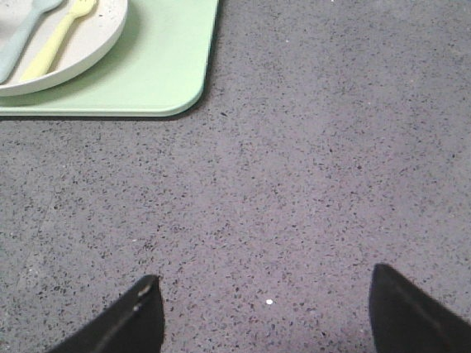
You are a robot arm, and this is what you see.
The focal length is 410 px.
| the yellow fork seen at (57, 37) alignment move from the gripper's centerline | 21 centimeters left, 7 centimeters up |
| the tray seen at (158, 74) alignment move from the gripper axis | 10 centimeters left, 4 centimeters up |
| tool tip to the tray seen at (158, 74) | 32 centimeters |
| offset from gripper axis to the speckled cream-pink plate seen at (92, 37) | 18 centimeters left, 7 centimeters up |
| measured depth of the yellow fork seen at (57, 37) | 41 centimeters |
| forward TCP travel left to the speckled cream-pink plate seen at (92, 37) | 35 centimeters |
